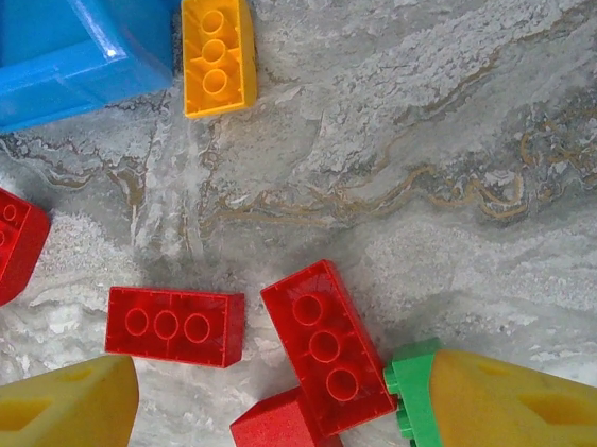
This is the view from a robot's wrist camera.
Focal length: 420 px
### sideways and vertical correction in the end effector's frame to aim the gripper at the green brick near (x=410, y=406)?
right by 4.6 cm, down by 5.2 cm

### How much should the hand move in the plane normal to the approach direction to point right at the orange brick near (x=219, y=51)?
left by 3.1 cm, up by 5.8 cm

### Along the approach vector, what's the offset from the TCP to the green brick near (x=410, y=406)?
approx. 3.4 cm

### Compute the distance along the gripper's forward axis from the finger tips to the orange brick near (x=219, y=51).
approx. 15.3 cm

